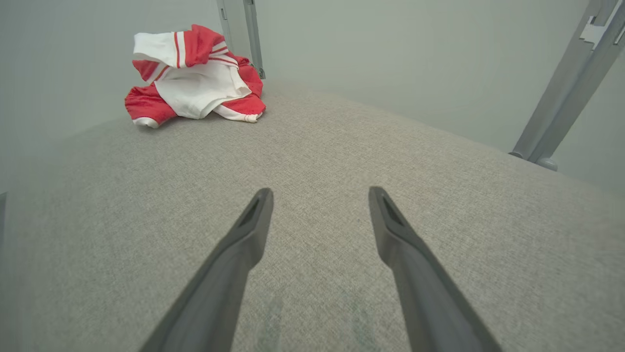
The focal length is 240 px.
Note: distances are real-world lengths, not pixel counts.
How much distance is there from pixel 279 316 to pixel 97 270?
0.454 feet

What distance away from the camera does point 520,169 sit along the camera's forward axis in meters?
0.222

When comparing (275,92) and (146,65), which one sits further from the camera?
(275,92)

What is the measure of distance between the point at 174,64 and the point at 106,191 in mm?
172

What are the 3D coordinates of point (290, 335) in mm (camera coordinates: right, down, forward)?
(-12, 90, 133)

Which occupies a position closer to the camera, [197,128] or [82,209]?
[82,209]

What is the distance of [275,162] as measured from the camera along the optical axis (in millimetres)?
251

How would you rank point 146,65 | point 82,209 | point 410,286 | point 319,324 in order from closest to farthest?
point 410,286
point 319,324
point 82,209
point 146,65

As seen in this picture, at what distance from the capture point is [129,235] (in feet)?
0.623

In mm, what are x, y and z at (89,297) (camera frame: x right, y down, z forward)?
(-147, 81, 151)

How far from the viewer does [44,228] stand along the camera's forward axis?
20.3cm

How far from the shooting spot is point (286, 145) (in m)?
0.275

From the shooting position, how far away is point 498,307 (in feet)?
0.451

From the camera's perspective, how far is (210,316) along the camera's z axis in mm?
58

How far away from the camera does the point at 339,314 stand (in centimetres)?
14.0

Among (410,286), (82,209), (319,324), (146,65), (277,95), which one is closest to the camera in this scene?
(410,286)

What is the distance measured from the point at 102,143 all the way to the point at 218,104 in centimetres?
16.8

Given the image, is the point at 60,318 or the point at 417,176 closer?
the point at 60,318

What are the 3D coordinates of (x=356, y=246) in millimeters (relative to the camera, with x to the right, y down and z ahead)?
(32, 51, 171)

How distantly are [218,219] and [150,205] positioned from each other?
75mm

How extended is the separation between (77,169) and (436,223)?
0.386 meters

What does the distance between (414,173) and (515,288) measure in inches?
4.42

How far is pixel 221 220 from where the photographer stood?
194 millimetres
